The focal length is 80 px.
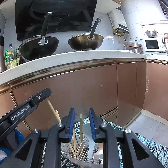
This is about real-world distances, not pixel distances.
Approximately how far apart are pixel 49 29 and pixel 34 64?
0.685 m

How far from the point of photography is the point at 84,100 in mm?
387

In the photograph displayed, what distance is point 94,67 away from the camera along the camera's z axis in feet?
1.250

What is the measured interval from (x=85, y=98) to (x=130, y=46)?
1.261m

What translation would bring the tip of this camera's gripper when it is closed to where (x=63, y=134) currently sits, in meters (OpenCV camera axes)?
(-0.019, 0.005, -0.059)

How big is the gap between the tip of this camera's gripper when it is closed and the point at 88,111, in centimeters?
30.4

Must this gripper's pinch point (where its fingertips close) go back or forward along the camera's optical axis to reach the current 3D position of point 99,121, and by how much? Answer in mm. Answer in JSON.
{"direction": "back", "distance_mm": 40}

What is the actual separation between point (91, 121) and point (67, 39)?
957mm

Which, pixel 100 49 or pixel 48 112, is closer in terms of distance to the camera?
pixel 48 112

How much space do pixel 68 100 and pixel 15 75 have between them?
0.259 meters

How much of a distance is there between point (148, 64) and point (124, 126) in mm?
736

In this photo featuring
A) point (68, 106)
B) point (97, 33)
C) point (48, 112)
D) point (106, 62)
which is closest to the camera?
point (48, 112)

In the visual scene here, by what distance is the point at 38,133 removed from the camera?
5.9 cm

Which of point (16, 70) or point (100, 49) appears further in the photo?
point (100, 49)

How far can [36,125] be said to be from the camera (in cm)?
29.1

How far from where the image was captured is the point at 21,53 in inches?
16.32

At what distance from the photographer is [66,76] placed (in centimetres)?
32.5

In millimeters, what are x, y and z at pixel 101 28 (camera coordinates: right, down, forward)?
(270, -875, 1000)

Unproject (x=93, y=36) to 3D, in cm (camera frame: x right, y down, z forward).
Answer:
(7.5, -35.7, 52.0)

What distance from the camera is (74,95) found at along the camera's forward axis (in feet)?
1.179

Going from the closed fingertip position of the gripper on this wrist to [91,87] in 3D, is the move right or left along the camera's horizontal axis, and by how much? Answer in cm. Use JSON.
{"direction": "right", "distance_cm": 3.9}

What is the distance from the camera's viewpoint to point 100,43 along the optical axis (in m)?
0.617

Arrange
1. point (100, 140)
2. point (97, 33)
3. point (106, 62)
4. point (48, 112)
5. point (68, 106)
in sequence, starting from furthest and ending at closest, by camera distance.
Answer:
1. point (97, 33)
2. point (106, 62)
3. point (68, 106)
4. point (48, 112)
5. point (100, 140)

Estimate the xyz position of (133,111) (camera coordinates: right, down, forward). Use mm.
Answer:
(553, 293, 712)

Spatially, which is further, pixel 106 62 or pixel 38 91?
pixel 106 62

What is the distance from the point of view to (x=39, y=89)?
0.281 m

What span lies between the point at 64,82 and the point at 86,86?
0.107 metres
